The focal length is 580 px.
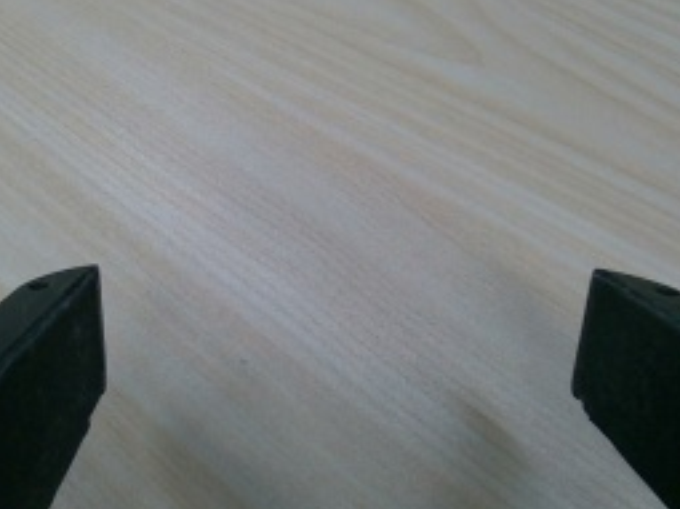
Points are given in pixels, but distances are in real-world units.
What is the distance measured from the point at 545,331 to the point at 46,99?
13.7cm

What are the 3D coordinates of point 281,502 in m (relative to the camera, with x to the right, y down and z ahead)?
(-0.011, 0.046, 0.108)

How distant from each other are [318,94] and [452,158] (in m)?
0.040

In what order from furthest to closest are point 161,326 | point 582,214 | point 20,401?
point 582,214 > point 161,326 > point 20,401

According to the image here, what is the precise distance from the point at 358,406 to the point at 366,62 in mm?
98

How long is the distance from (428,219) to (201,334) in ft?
0.197

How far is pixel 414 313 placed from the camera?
13.0cm

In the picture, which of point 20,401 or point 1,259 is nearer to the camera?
point 20,401

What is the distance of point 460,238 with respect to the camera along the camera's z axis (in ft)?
0.460

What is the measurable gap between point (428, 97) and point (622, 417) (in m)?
0.101

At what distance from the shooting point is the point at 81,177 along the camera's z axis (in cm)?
13.7

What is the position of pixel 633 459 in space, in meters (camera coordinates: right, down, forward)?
(0.040, 0.029, 0.085)

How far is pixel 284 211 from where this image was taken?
5.46 inches

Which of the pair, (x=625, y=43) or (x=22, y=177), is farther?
(x=625, y=43)

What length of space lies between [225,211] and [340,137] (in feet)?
0.122

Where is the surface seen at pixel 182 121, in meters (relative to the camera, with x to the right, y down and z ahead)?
(-0.041, -0.035, 0.149)

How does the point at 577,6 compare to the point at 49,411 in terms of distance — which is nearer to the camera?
the point at 49,411

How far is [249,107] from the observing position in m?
0.153

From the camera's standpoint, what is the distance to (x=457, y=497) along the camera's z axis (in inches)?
4.41

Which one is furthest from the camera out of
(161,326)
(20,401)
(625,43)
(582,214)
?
(625,43)

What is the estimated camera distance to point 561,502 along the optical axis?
114mm

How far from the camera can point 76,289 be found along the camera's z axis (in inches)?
3.13

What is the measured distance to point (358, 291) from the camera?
0.429ft
